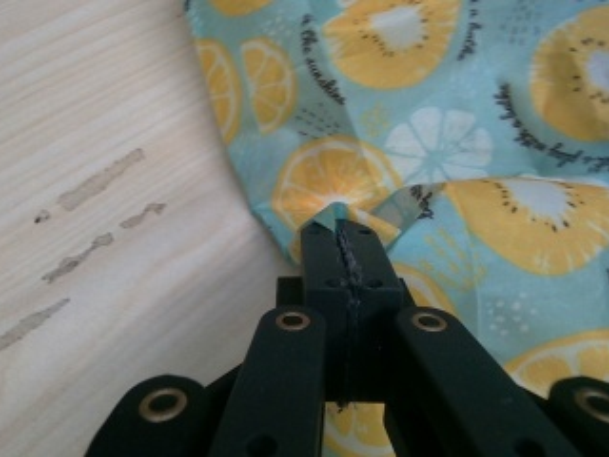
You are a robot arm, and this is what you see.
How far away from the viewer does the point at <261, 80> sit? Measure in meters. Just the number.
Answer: 0.176
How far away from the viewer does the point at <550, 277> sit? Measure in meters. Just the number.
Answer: 0.141
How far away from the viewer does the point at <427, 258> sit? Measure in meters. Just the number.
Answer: 0.139
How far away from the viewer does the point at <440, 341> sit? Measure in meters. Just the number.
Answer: 0.067
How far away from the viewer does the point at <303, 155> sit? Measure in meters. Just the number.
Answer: 0.165
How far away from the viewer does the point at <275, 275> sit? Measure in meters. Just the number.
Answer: 0.158
